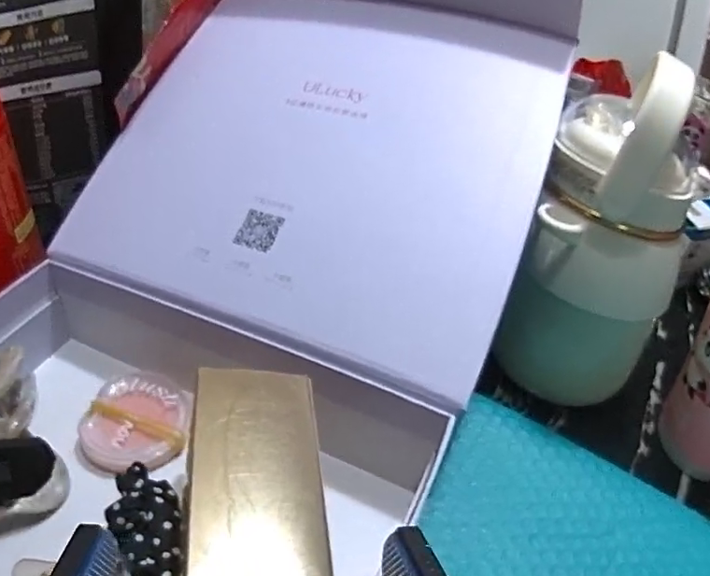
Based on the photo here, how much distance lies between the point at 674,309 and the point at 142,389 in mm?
407

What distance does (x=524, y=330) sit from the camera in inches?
11.49

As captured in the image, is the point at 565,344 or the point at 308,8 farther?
the point at 308,8

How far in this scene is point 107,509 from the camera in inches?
7.89

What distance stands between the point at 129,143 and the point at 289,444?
199 mm

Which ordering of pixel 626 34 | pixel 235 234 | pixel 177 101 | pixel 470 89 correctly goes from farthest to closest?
pixel 626 34, pixel 177 101, pixel 470 89, pixel 235 234

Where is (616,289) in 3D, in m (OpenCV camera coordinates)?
(0.126, -0.003, 0.258)

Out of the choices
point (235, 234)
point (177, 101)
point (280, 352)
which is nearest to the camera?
point (280, 352)

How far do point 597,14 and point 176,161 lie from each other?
74.2cm

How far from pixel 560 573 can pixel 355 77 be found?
257 millimetres

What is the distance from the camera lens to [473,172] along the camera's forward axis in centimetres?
25.6

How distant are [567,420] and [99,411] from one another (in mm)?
251

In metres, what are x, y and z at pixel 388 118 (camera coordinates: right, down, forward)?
(0.018, -0.084, 0.276)

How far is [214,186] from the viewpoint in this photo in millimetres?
272

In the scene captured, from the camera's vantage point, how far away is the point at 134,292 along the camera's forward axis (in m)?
0.257

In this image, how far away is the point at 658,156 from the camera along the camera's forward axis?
217 millimetres

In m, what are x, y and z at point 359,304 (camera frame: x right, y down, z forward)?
(0.002, 0.007, 0.236)

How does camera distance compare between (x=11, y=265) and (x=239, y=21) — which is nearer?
(x=11, y=265)

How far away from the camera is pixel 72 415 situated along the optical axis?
10.13 inches

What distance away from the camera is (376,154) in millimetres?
267

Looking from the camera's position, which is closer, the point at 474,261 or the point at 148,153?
the point at 474,261

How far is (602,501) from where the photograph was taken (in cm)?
24.6

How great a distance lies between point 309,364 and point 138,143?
16.1 centimetres
